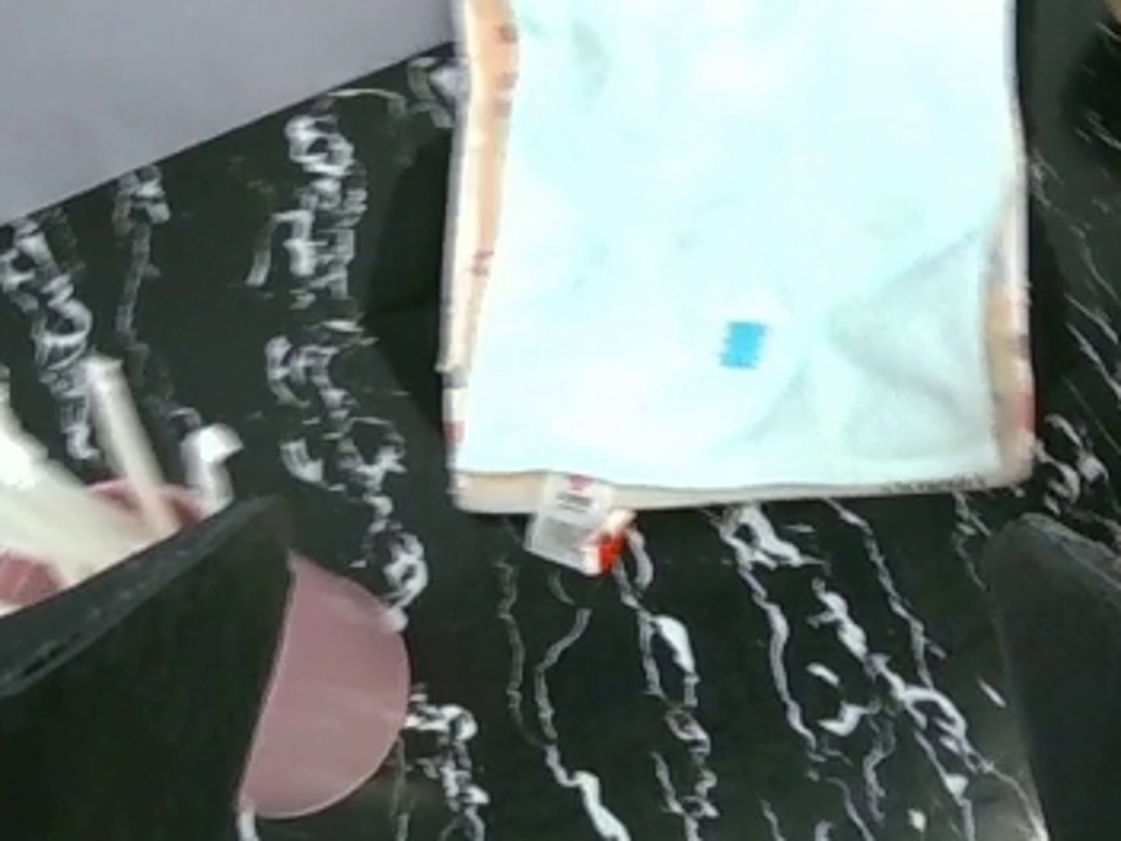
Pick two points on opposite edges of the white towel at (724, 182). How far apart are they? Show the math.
Real size ≈ 22.8 cm
Edge pixels: (506, 166), (1007, 204)
Apparent size = √((1007 - 506)² + (204 - 166)²) = 502 px
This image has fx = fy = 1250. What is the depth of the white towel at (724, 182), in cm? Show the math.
Depth = focal length · real size / apparent size = 1250 · 22.8 / 502 = 56.8 cm
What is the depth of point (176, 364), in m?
0.611
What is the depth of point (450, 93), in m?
0.647
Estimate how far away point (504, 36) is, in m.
0.599
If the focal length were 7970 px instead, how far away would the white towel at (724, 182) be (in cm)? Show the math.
Depth = focal length · real size / apparent size = 7970 · 22.8 / 502 = 362.0 cm
